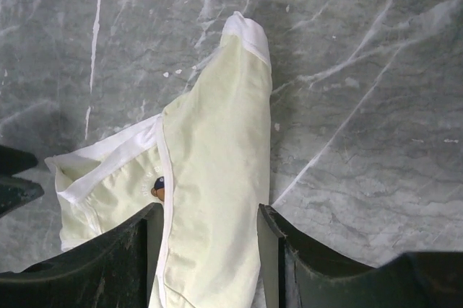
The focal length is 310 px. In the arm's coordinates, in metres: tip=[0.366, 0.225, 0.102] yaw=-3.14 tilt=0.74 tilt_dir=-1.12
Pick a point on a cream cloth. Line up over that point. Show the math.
Cream cloth: at (198, 146)
Spot straight below the gripper: (252, 178)
Error right in the image ≈ -0.042 m
Error up in the image ≈ 0.020 m
Image right, in the arm's axes = (cos(yaw), sin(yaw)) = (cos(-3.14), sin(-3.14)) = (-1.000, -0.002)
Image up, in the arm's axes = (-sin(yaw), cos(yaw)) = (0.002, -1.000)
Move = error right × image right + error up × image up = -0.042 × (-1.000, -0.002) + 0.020 × (0.002, -1.000) = (0.042, -0.020) m
Target = tip + move = (0.366, 0.225) + (0.042, -0.020) = (0.408, 0.205) m
Length of the move = √(0.042² + (-0.020)²) = 0.047 m
Lined up to begin with (within 0.02 m)? 0.047 ≥ 0.02, so no
